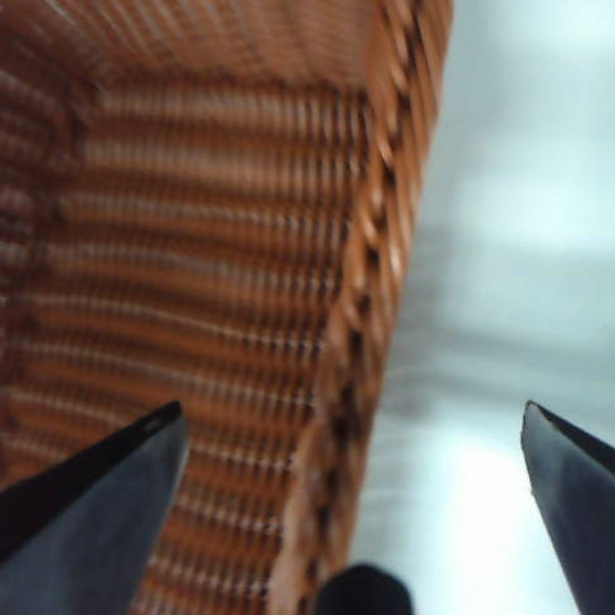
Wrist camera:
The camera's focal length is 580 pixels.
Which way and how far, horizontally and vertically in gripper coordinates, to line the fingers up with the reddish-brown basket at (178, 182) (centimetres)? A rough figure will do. Go 7 cm to the left and 4 cm up.
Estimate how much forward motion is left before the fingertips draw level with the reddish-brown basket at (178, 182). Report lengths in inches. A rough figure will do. Roughly 5 in.
